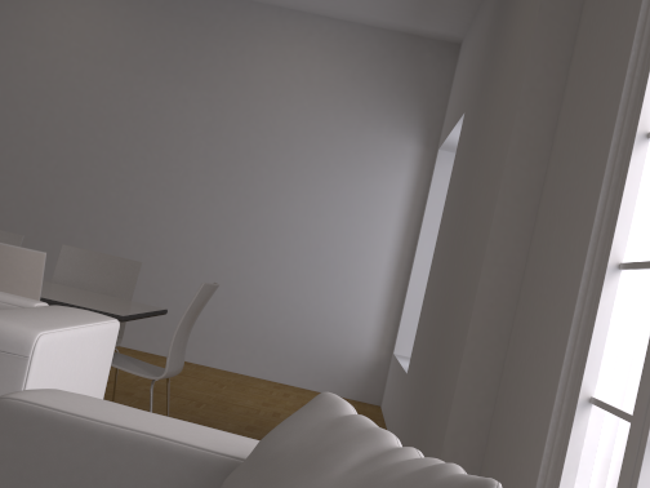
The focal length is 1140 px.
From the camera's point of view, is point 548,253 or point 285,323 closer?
point 548,253

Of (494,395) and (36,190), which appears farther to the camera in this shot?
(36,190)

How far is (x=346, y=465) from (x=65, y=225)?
10020 mm

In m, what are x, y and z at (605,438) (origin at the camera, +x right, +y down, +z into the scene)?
(0.78, 0.54, 3.23)

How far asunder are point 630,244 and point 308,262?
7482 millimetres

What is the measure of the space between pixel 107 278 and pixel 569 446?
3612mm

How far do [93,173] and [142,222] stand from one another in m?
0.67

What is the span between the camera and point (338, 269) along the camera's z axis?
35.6 feet

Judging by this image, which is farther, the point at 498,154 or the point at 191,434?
the point at 498,154

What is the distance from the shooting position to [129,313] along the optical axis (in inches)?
201

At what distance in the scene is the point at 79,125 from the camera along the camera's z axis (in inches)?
431

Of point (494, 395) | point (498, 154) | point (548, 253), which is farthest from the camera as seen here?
point (498, 154)

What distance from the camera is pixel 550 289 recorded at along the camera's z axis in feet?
14.2

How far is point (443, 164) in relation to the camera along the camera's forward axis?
10.6 metres

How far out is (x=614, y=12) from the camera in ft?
14.0

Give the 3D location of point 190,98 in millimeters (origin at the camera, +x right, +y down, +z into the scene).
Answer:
(-1293, -1390, 10922)

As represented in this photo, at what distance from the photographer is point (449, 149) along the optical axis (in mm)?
10443

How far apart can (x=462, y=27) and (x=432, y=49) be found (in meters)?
0.71

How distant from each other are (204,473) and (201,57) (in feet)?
32.2

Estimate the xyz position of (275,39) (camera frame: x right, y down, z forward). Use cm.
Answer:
(-48, -195, 1093)

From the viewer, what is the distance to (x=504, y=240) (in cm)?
507

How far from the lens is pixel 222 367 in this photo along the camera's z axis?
1083 centimetres

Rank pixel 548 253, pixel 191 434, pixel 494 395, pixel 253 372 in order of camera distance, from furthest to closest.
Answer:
1. pixel 253 372
2. pixel 494 395
3. pixel 548 253
4. pixel 191 434
